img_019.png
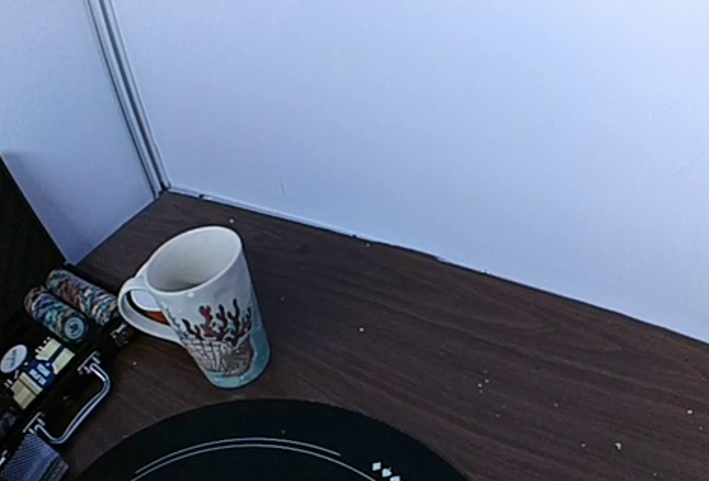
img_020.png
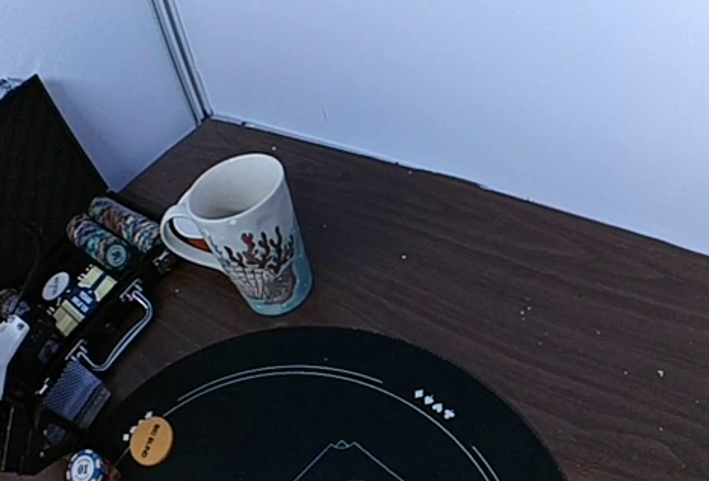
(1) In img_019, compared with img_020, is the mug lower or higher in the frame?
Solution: lower
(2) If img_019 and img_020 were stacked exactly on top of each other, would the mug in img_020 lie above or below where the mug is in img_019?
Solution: above
